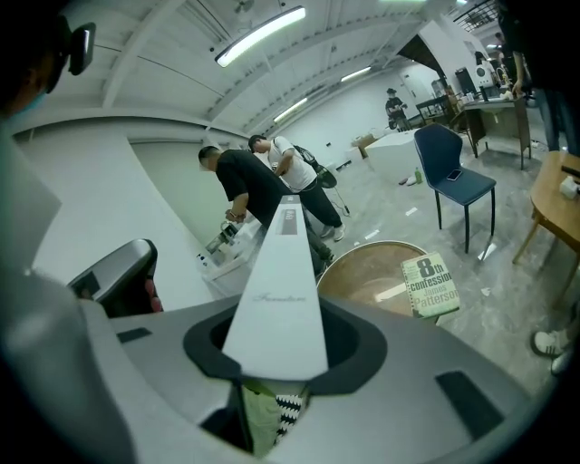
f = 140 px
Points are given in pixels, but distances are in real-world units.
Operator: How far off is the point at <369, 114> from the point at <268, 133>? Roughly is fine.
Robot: around 3.9 m
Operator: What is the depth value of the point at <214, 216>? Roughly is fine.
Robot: around 1.7 m
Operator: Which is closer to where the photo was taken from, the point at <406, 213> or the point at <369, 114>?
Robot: the point at <406, 213>
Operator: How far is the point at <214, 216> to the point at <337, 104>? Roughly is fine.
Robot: around 5.5 m
